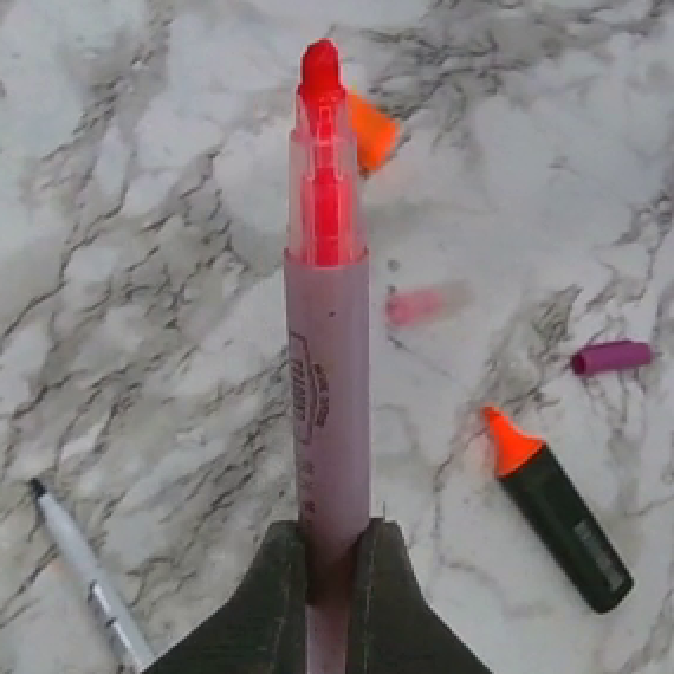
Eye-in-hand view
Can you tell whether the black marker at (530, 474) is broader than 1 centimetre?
yes

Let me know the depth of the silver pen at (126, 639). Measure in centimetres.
Roughly 29.6 centimetres from the viewpoint.

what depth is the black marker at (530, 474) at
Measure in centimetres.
About 37.9 centimetres from the camera.

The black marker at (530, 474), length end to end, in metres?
close to 0.098 metres

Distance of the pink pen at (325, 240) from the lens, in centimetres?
11.0 centimetres from the camera.

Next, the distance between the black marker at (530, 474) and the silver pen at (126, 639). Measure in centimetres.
That's roughly 17.2 centimetres.

